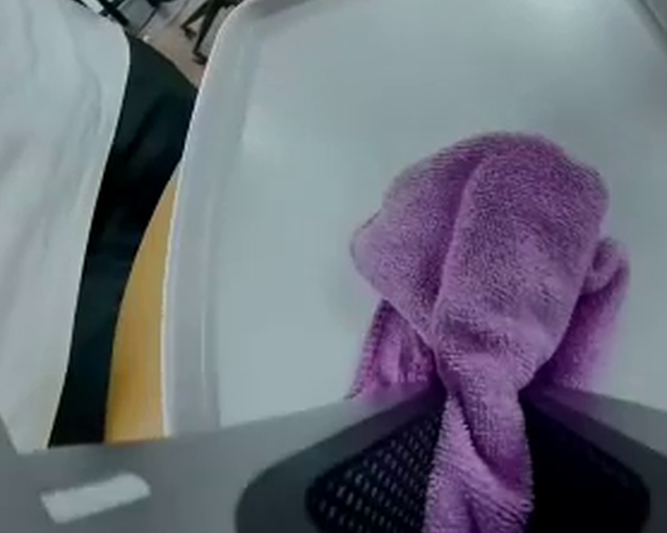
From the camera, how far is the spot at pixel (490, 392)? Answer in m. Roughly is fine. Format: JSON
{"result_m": 0.09}
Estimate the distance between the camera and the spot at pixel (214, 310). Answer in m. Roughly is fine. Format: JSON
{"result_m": 0.18}
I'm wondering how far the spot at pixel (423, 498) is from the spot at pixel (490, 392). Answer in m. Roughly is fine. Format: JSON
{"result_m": 0.04}
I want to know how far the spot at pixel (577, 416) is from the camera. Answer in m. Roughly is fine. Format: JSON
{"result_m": 0.07}
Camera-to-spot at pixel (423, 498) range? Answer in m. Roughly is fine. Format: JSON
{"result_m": 0.10}
